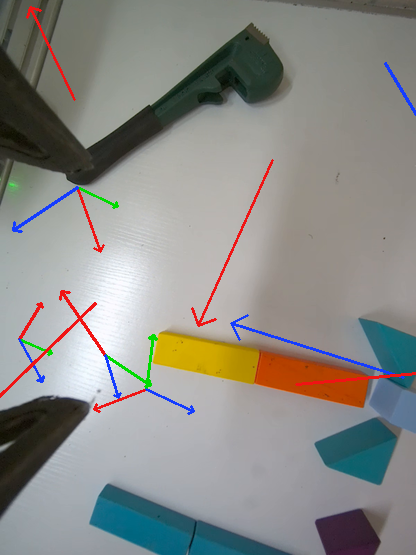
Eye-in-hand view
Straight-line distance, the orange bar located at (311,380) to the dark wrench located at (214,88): 28.1 centimeters.
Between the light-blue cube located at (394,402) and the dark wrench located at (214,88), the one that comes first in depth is the light-blue cube.
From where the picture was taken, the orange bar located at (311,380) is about 20.3 centimeters away.
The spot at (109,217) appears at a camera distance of 24.7 centimeters.
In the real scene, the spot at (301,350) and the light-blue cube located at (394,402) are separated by 7.5 centimeters, point to point.
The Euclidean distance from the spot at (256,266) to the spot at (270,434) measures 16.1 centimeters.
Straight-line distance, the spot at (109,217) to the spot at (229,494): 29.6 centimeters.
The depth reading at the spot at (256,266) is 22.9 centimeters.
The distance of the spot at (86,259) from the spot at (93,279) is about 2.3 centimeters.
